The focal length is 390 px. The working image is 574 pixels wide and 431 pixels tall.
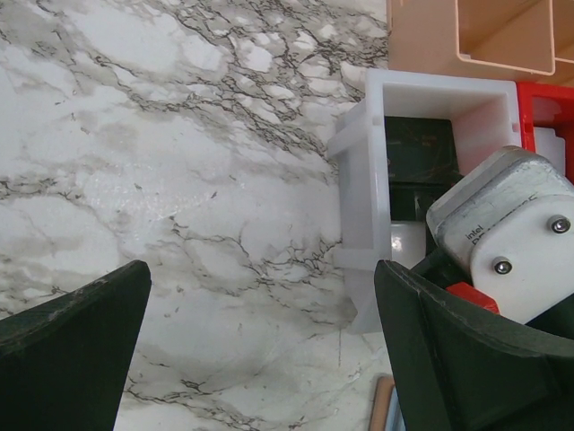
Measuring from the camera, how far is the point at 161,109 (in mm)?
291

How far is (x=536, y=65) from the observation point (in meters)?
0.292

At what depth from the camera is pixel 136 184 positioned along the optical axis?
0.925 ft

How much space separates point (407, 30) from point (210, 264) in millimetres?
246

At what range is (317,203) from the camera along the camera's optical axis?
31.8cm

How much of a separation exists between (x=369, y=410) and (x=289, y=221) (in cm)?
16.8

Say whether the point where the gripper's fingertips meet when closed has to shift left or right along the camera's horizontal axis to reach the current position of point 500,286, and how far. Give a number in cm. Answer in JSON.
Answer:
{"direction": "right", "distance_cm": 10.0}

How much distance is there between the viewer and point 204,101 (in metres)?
0.300

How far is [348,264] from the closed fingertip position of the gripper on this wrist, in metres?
0.148

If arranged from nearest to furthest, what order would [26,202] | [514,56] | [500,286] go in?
[500,286] < [26,202] < [514,56]

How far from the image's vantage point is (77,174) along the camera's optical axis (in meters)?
0.272

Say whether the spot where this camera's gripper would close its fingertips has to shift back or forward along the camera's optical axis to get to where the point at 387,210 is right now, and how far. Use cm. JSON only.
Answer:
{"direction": "forward", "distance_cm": 9.8}

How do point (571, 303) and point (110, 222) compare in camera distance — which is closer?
point (571, 303)

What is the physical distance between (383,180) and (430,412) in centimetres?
16.9

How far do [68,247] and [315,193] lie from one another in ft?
0.612

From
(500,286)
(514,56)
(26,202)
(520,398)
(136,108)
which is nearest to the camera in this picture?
(520,398)

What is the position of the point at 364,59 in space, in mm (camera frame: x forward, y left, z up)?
(341, -68, 136)

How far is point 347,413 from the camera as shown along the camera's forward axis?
30.9 centimetres

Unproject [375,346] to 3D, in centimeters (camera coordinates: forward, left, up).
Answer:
(32.1, -7.3, -10.8)

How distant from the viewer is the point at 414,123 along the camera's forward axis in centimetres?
32.0

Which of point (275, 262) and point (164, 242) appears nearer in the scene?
point (164, 242)

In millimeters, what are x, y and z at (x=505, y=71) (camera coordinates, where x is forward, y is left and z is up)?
(272, -153, 101)

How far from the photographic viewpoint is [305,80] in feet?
1.064

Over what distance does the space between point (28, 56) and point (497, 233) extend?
31.5 centimetres

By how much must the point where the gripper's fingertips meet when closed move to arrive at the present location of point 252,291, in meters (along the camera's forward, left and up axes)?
(0.149, 0.018, -0.038)

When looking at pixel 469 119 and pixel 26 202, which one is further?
pixel 469 119

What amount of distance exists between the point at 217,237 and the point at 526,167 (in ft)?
0.675
